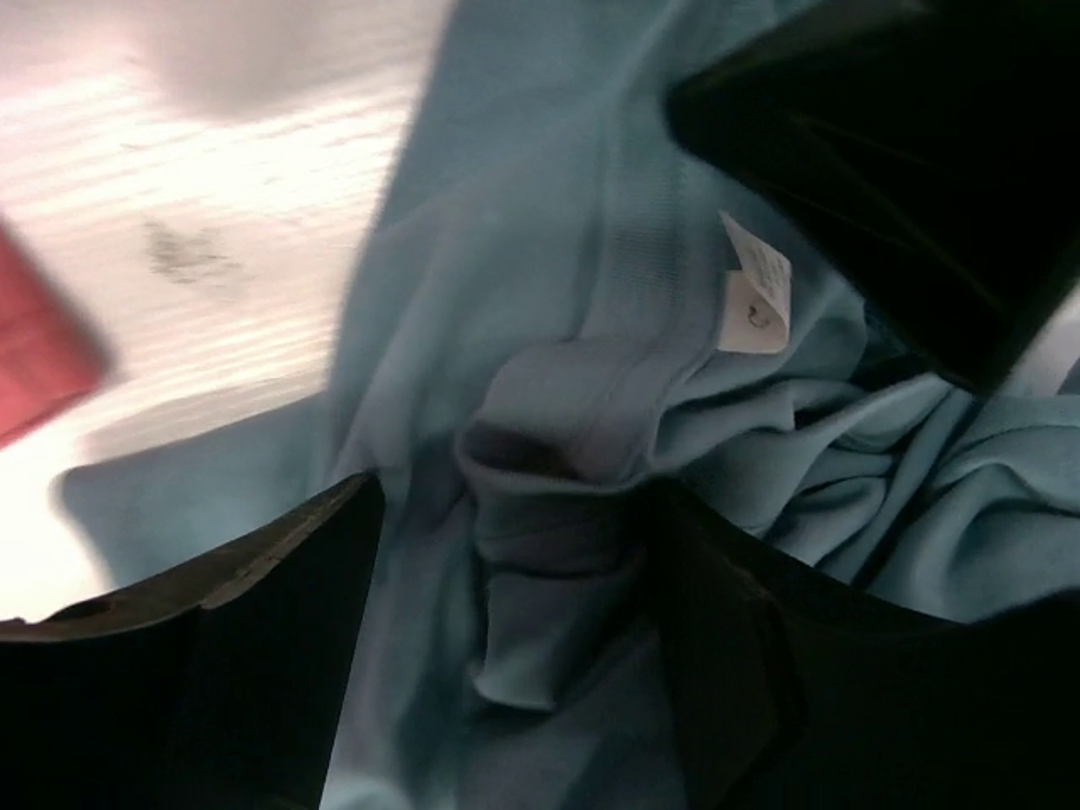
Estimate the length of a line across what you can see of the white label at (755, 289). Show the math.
Real size: about 2.4 cm
Endpoints: (754, 353), (757, 238)
Size in the image = sqrt((757 - 754)^2 + (353 - 238)^2) = 115 px
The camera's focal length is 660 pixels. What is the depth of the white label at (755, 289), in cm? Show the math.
Depth = focal length * real size / size in the image = 660 * 2.4 / 115 = 13.8 cm
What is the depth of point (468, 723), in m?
0.149
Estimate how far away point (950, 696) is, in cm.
4.6
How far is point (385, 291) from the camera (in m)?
0.143
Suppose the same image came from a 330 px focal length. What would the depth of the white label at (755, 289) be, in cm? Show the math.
Depth = focal length * real size / size in the image = 330 * 2.4 / 115 = 6.9 cm
